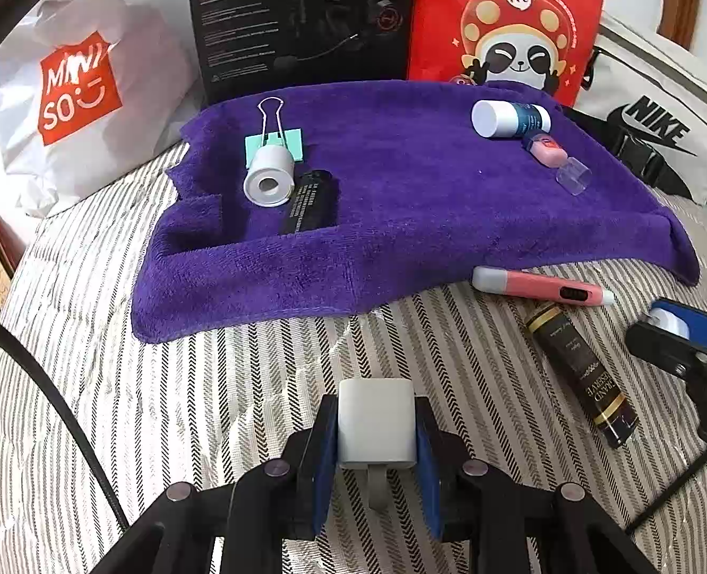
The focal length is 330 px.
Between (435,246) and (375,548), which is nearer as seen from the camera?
(375,548)

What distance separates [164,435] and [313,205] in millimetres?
135

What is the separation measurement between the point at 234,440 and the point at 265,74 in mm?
315

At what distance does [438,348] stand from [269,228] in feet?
0.373

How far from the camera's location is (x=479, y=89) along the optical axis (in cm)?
26.6

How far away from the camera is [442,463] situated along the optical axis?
2.97 inches

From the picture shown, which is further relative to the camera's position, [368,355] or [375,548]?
[368,355]

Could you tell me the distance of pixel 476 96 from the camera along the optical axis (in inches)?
10.55

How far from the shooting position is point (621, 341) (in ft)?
0.449

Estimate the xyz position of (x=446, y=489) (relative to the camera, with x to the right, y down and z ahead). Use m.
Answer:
(0.023, 0.050, 0.067)

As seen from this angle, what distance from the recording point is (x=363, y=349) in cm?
14.0

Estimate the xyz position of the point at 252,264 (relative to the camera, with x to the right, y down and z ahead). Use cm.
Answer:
(-4.1, -0.9, 12.8)

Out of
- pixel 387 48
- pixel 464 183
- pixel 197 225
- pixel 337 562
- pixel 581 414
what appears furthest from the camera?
pixel 387 48

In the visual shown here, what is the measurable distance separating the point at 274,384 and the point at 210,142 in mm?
176

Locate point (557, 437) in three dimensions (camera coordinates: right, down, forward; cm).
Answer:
(8.8, 6.3, 10.9)

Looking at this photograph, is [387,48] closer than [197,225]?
No

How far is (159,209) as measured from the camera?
214mm

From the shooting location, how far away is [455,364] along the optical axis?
0.439 feet

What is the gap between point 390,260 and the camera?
0.449 feet

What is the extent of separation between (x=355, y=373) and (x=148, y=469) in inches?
4.10

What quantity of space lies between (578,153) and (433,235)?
0.761 feet

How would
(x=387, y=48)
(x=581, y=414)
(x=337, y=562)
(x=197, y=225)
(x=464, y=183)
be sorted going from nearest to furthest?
(x=337, y=562) → (x=581, y=414) → (x=197, y=225) → (x=464, y=183) → (x=387, y=48)

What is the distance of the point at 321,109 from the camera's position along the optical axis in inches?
10.21
